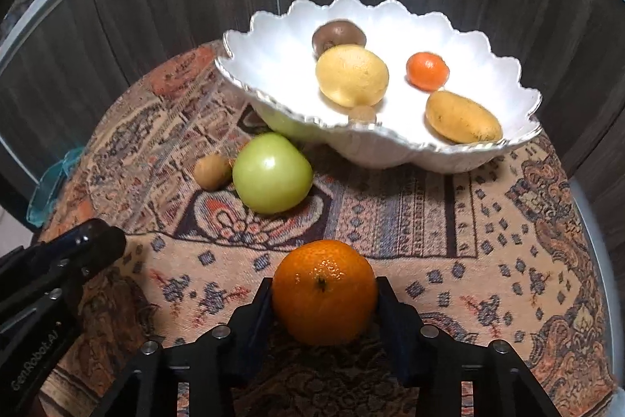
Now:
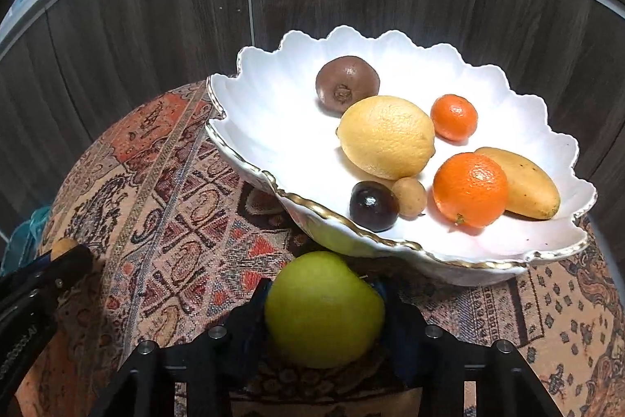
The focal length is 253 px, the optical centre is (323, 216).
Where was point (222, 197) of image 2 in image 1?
[228, 115]
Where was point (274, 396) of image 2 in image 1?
[226, 239]
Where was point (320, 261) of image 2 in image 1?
[266, 134]
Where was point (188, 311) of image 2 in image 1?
[187, 179]
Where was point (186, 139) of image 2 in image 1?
[210, 79]
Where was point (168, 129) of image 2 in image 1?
[197, 72]
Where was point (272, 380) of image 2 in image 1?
[228, 229]
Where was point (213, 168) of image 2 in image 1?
[226, 98]
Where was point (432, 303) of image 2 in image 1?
[362, 195]
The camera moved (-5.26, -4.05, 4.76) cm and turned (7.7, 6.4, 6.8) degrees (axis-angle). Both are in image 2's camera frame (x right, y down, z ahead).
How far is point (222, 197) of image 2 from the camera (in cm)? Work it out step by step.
In image 1: (228, 115)
Lens distortion: too large to triangulate
Depth by eye ~ 16.1 cm
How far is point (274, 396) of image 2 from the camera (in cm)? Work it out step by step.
In image 1: (226, 239)
Lens distortion: too large to triangulate
Depth by eye ~ 9.4 cm
